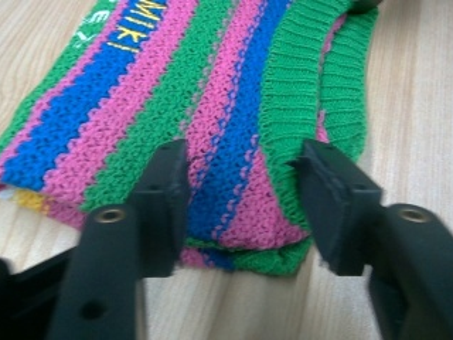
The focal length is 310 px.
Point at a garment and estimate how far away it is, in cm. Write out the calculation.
Position in the image: (135, 106)
Edges: (21, 104), (364, 144)
Span in the image = sqrt((364 - 21)^2 + (144 - 104)^2) = 345 px
True span: about 12.9 cm
Depth = focal length * true span / span in the image = 310 * 12.9 / 345 = 11.6 cm
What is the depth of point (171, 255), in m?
0.078
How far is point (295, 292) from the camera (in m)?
0.102
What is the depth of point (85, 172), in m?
0.099
